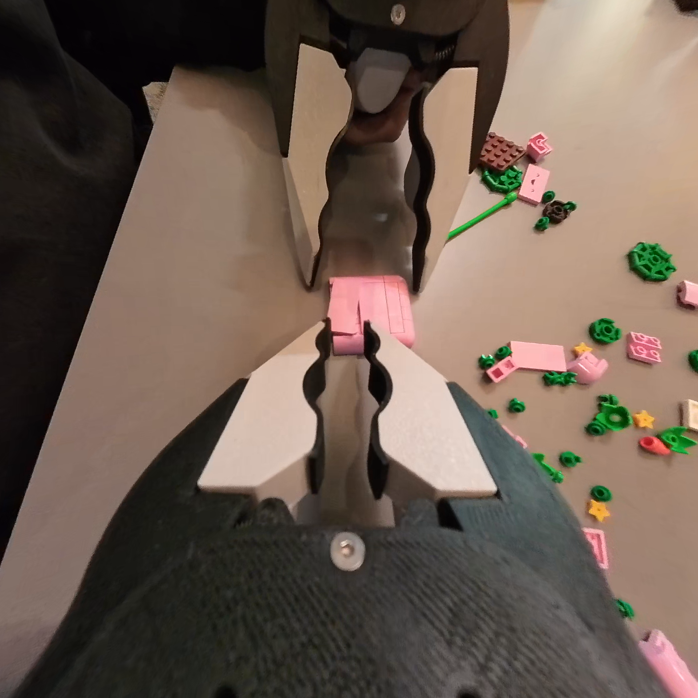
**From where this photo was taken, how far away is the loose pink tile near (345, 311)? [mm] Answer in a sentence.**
In this image, the depth of the loose pink tile near (345, 311) is roughly 166 mm.

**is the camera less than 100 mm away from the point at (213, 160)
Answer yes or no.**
No

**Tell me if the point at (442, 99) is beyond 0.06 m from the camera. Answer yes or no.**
Yes

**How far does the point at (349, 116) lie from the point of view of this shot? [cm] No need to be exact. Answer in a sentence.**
Along the camera's viewing axis, the point at (349, 116) is 13 cm out.

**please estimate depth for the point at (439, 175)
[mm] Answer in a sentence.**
The estimated depth of the point at (439, 175) from the camera is 146 mm.

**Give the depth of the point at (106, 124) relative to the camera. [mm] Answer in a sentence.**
The point at (106, 124) is at a depth of 196 mm.

